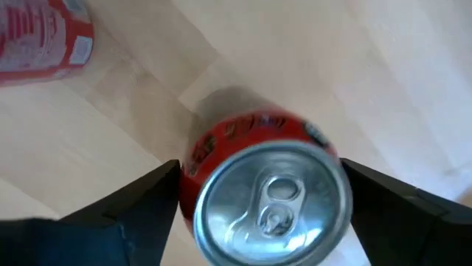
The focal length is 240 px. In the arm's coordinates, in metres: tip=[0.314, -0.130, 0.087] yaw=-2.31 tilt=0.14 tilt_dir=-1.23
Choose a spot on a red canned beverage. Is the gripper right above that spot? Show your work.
Red canned beverage: pixel (266, 199)
Spot straight below the gripper: (259, 174)
Offset right in the image ≈ -0.001 m
Offset up in the image ≈ 0.000 m
Image right, in the arm's axes = (cos(yaw), sin(yaw)) = (cos(-2.31), sin(-2.31)) = (-0.674, -0.739)
Image up, in the arm's axes = (-sin(yaw), cos(yaw)) = (0.739, -0.674)
Move = offset right * image right + offset up * image up = -0.001 * (-0.674, -0.739) + 0.000 * (0.739, -0.674) = (0.001, 0.001) m
New position = tip + move = (0.314, -0.130) + (0.001, 0.001) = (0.315, -0.129) m
Length of the move = sqrt(0.001^2 + 0.001^2) = 0.001 m
Lined up (within 0.02 m)? 0.001 < 0.02, so yes
